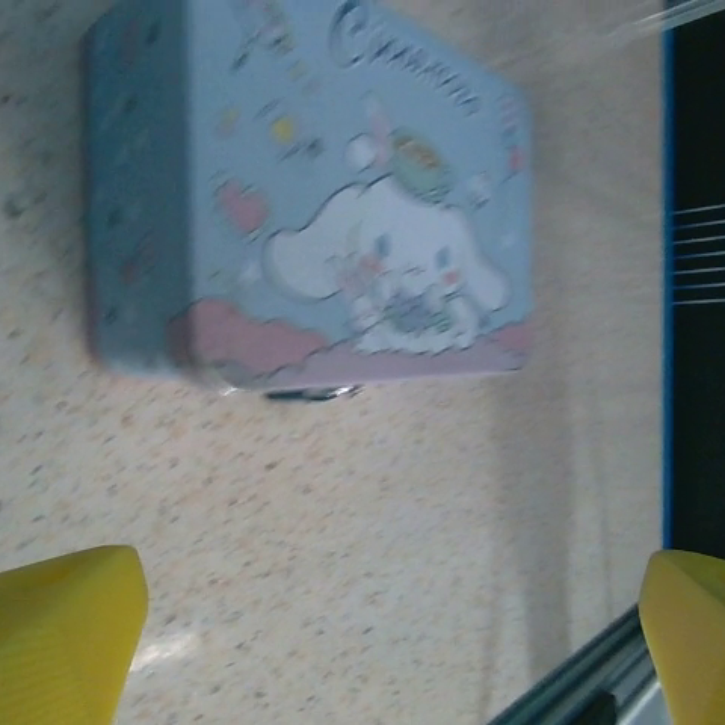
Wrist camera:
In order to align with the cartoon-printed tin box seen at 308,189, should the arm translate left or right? left
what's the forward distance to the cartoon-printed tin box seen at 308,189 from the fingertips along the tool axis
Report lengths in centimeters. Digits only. 11.2
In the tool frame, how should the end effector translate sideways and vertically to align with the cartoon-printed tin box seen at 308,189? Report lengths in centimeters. left: 2.6; up: 3.9
